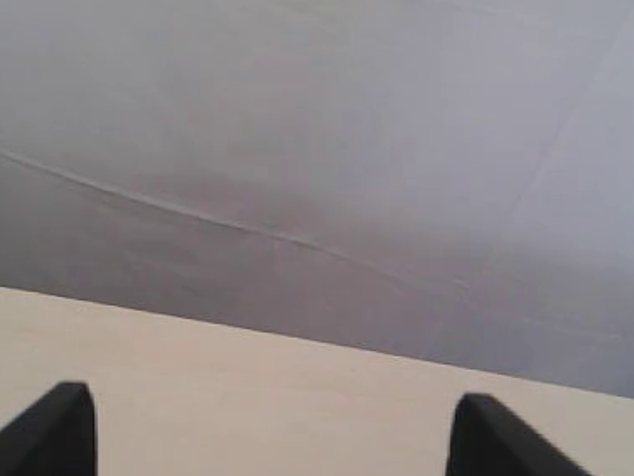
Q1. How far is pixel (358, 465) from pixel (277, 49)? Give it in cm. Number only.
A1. 41.0

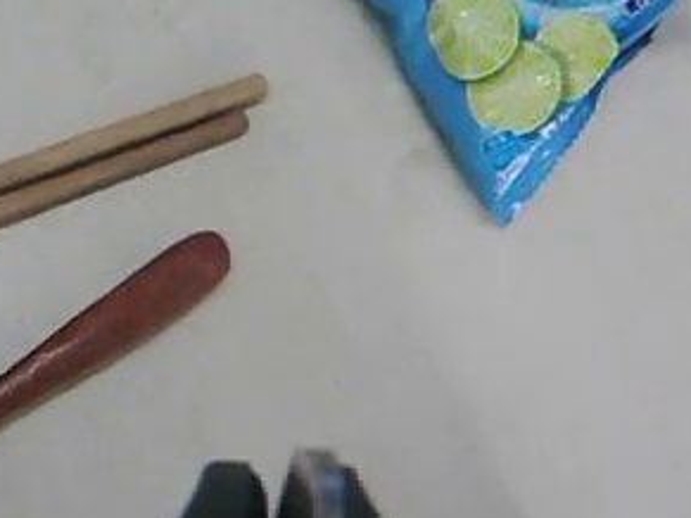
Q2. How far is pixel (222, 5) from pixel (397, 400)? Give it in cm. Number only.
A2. 12.0

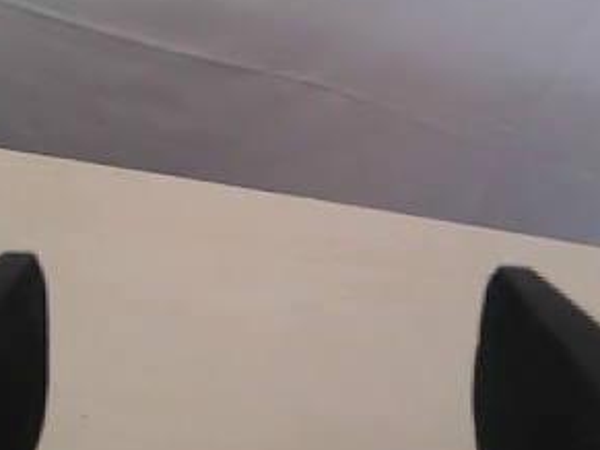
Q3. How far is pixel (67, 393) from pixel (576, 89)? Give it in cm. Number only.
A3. 56.5

